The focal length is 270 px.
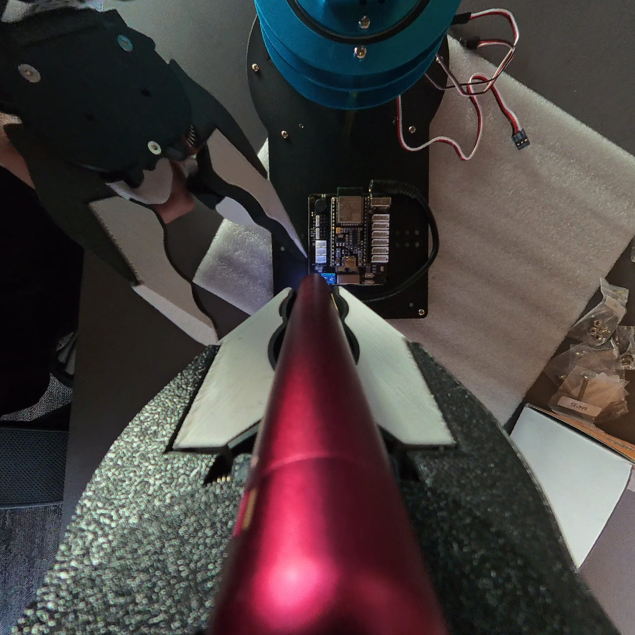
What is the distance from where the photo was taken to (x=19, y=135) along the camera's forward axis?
4.24 inches

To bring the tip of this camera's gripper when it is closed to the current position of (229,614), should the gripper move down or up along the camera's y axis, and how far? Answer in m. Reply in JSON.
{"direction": "down", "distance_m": 0.054}

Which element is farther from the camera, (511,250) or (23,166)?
(511,250)

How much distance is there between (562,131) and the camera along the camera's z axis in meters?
0.224

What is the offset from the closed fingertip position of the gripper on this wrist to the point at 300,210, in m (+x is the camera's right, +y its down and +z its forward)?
(-0.013, -0.074, 0.071)

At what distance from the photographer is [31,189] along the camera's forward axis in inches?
10.80

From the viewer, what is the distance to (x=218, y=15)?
22.0 cm

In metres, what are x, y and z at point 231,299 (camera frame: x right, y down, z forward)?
(-0.077, -0.016, 0.238)

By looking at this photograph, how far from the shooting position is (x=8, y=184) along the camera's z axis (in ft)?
0.830

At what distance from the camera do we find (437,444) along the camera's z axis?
63 mm

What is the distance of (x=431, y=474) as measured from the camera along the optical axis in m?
0.057

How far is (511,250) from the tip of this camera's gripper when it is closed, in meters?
0.193

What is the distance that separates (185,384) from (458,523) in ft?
0.240

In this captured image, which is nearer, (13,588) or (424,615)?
(424,615)

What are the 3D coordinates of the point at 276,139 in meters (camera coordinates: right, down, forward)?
(-0.033, -0.146, 0.218)

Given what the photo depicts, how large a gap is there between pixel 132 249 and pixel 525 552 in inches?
6.82

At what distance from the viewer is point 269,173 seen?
0.724 feet

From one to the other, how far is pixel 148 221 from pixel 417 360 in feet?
0.477

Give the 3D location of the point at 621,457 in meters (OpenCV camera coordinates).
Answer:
(0.192, 0.088, 0.168)

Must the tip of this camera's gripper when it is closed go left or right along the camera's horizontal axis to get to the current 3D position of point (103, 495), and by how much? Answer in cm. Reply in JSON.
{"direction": "left", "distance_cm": 4.3}

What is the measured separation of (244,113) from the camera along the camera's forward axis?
0.226 metres

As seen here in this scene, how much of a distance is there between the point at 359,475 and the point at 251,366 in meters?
0.053

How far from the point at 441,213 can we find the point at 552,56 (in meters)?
0.155

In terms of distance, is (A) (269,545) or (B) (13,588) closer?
(A) (269,545)

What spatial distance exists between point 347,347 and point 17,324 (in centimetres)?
37.6

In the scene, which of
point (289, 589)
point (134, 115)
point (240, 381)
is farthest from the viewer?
point (134, 115)

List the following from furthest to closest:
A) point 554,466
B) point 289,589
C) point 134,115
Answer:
1. point 554,466
2. point 134,115
3. point 289,589
